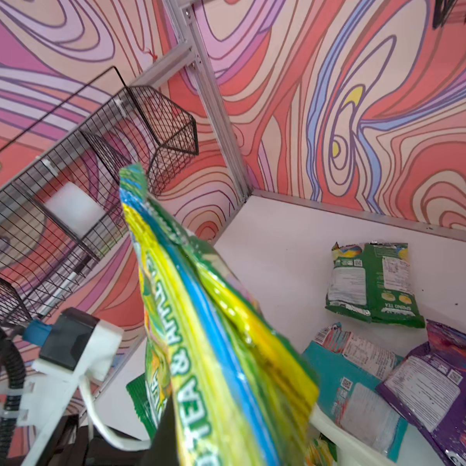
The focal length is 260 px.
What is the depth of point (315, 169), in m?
0.605
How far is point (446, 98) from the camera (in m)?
0.378
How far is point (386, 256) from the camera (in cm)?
45.9
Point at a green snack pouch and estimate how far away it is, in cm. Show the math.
Pixel: (369, 292)
Opposite edges: (374, 322), (383, 243)
Size in the image = √((383 - 374)² + (322 - 243)²) = 80 px
True size ≈ 14.0 cm
Distance from the camera = focal length × true size / size in the image = 260 × 14.0 / 80 = 45.5 cm
